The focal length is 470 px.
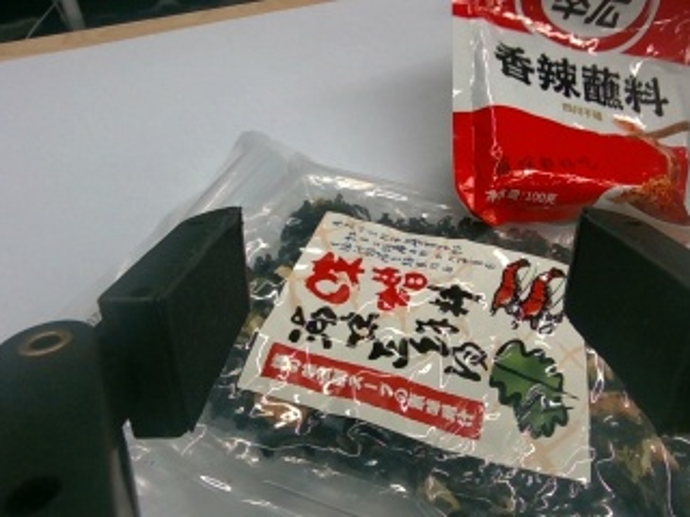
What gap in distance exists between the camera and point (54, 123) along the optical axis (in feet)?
0.97

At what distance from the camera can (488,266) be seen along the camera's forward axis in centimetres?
20.3

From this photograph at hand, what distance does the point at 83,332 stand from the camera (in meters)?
0.07

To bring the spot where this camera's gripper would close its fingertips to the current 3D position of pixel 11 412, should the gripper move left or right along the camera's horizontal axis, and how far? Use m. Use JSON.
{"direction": "left", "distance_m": 0.054}

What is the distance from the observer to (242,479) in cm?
14.8

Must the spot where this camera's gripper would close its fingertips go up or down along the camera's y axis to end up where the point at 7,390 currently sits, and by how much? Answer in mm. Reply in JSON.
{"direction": "down", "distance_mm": 22}

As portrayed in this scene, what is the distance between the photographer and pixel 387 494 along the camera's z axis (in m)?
0.14

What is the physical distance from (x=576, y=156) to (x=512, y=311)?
10.3 cm

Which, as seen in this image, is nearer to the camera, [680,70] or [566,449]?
[566,449]

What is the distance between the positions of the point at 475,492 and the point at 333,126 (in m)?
0.24

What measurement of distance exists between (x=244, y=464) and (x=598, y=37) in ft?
0.89

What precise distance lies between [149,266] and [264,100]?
26.9 centimetres

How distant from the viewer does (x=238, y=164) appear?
273 millimetres

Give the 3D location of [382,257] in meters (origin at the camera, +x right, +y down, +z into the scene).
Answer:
(0.017, 0.000, 0.208)

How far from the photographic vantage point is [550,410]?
0.507 feet

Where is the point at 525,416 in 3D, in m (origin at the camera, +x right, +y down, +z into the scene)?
(0.061, 0.054, 0.154)

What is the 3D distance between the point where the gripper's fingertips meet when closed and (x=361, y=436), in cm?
7.8

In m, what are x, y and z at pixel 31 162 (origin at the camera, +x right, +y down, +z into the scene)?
(-0.172, -0.053, 0.269)

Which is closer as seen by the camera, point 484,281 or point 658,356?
point 658,356

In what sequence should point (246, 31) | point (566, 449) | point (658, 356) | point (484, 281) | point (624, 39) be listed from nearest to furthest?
point (658, 356) → point (566, 449) → point (484, 281) → point (624, 39) → point (246, 31)

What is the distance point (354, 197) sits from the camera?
9.92 inches

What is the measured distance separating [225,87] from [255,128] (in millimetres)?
58

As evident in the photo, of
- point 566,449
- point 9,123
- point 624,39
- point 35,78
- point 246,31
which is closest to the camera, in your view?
point 566,449

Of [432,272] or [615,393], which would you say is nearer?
[615,393]

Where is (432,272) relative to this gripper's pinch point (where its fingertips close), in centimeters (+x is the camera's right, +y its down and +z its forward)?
(2.5, 1.1, 9.4)

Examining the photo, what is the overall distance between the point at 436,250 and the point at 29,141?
243 millimetres

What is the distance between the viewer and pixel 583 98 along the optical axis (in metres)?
0.24
